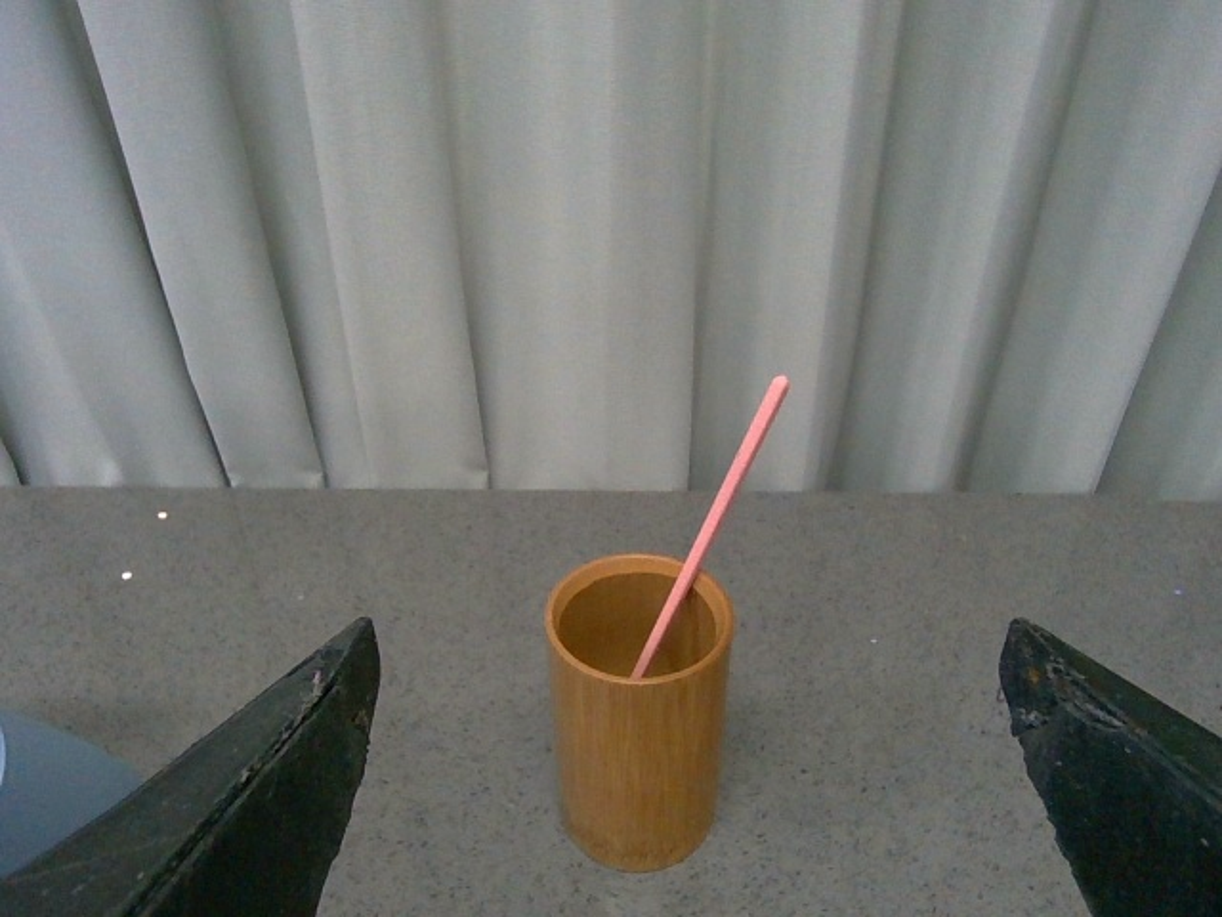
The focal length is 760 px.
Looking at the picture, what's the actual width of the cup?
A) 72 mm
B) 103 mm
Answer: A
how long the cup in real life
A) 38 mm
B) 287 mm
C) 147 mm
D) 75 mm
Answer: C
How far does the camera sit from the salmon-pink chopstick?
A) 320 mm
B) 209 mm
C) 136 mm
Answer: A
